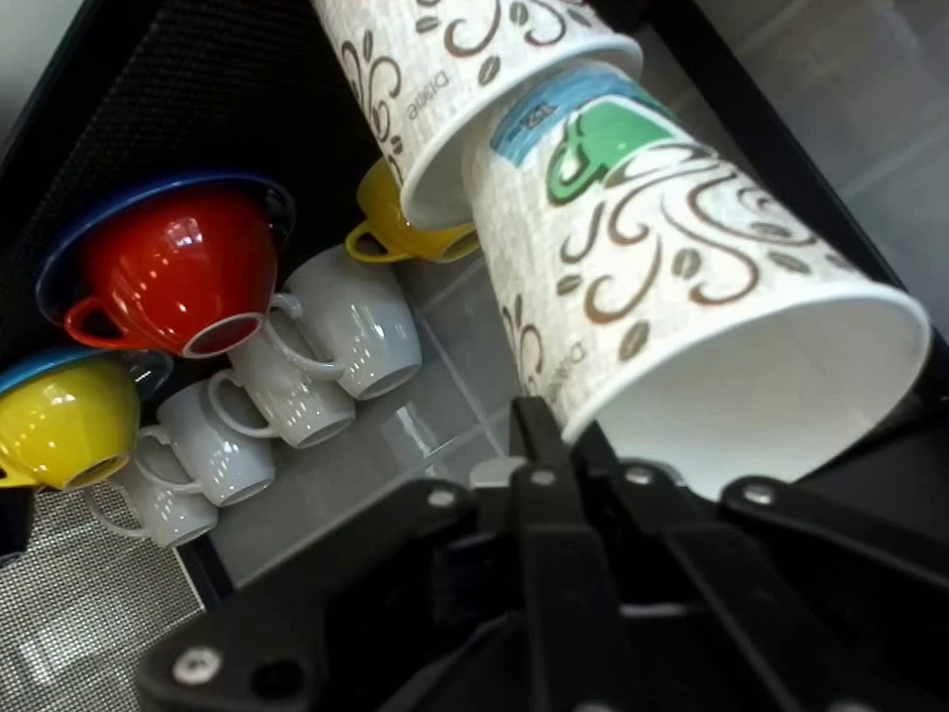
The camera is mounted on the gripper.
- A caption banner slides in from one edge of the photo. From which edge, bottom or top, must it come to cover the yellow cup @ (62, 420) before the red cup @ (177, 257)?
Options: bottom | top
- bottom
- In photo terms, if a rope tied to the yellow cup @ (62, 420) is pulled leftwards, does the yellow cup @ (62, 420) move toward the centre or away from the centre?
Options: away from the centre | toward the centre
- away from the centre
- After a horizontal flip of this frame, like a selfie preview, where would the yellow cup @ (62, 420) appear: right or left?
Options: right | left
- right
